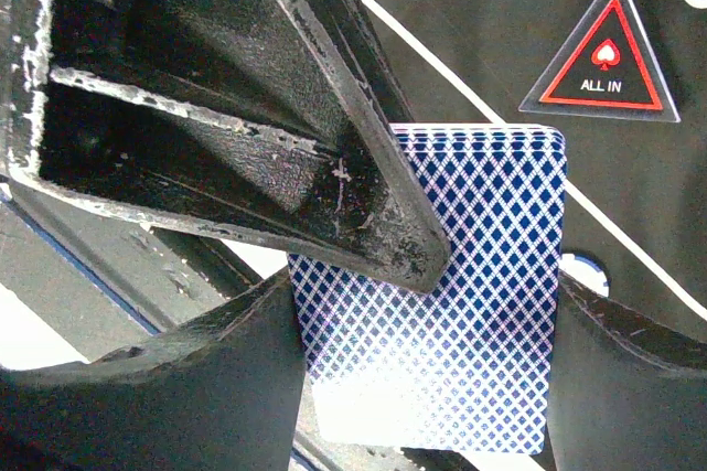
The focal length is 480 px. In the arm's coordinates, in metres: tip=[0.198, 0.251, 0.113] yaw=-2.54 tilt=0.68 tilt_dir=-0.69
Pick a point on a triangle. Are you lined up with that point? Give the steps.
Triangle: pixel (600, 82)
Where the gripper would land if lowered vertically: (418, 264)
Error right in the image ≈ 0.063 m
Error up in the image ≈ 0.056 m
Image right, in the arm's axes = (cos(yaw), sin(yaw)) = (cos(-2.54), sin(-2.54)) = (-0.824, -0.566)
Image up, in the arm's axes = (-sin(yaw), cos(yaw)) = (0.566, -0.824)
Move = error right · image right + error up · image up = 0.063 · (-0.824, -0.566) + 0.056 · (0.566, -0.824) = (-0.020, -0.082) m
New position = tip + move = (0.198, 0.251) + (-0.020, -0.082) = (0.178, 0.169) m
Distance to move = √((-0.020)² + (-0.082)²) = 0.084 m
Lined up (within 0.02 m)? 0.084 ≥ 0.02, so no
